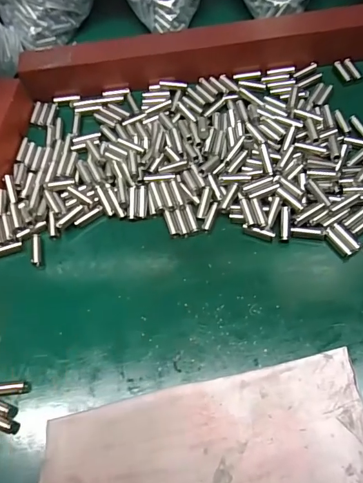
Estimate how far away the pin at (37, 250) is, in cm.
32.2
